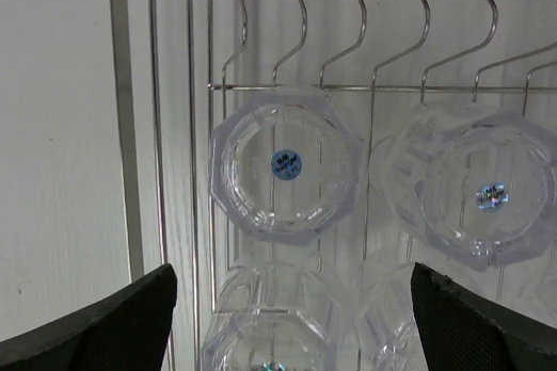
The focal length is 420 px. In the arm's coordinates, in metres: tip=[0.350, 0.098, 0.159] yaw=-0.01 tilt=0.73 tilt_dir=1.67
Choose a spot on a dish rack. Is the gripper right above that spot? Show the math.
Dish rack: pixel (366, 31)
Where the gripper would land: (312, 216)
Error right in the picture ≈ 0.035 m
Error up in the picture ≈ 0.122 m
Picture right, in the arm's axes = (cos(yaw), sin(yaw)) = (cos(-0.01), sin(-0.01)) = (1.000, -0.010)
Picture up, in the arm's axes = (-sin(yaw), cos(yaw)) = (0.010, 1.000)
Move = error right · picture right + error up · picture up = 0.035 · (1.000, -0.010) + 0.122 · (0.010, 1.000) = (0.036, 0.122) m
Goal = tip + move = (0.350, 0.098) + (0.036, 0.122) = (0.386, 0.220) m
Distance to move = √(0.036² + 0.122²) = 0.127 m
Lined up (within 0.02 m)? 0.127 ≥ 0.02, so no
